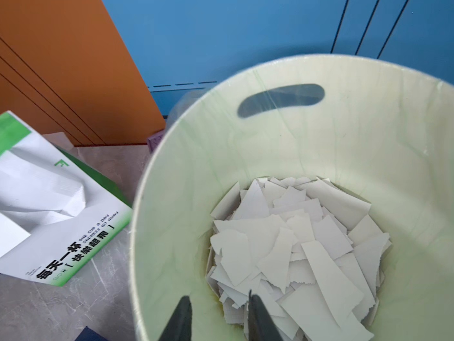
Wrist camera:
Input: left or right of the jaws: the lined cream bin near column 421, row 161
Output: Right.
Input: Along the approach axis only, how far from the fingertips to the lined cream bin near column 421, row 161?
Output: Approximately 12.5 centimetres.
